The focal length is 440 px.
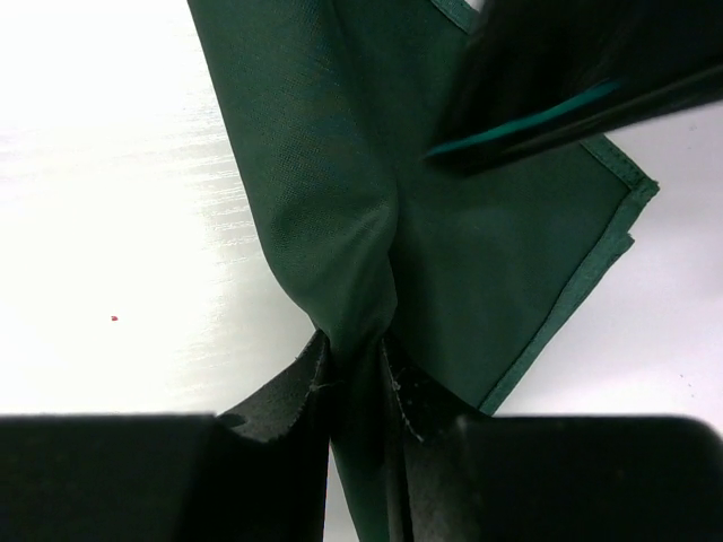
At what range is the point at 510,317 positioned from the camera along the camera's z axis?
17.3cm

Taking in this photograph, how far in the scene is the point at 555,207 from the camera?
167mm

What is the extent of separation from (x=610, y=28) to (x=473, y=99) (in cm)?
2.9

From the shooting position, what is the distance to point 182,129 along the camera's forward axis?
0.136m

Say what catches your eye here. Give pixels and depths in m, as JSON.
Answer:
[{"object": "napkin", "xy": [340, 169], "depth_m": 0.130}]

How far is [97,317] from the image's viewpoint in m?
0.143

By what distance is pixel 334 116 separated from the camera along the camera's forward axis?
0.423 feet

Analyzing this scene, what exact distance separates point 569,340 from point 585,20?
13.4cm

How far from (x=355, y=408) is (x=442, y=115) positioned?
100mm

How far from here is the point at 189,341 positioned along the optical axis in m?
0.151

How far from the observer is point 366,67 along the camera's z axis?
0.459ft

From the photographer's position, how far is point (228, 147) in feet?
0.458

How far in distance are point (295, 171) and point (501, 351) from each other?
0.351ft

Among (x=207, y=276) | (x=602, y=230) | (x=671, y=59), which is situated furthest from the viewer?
(x=602, y=230)

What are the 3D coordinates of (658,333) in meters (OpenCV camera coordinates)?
(0.131, 0.027, 0.192)

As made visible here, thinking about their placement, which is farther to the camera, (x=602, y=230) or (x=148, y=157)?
(x=602, y=230)

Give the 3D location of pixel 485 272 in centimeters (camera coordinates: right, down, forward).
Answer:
(4.7, 0.0, 16.6)

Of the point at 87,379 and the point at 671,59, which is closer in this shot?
the point at 671,59
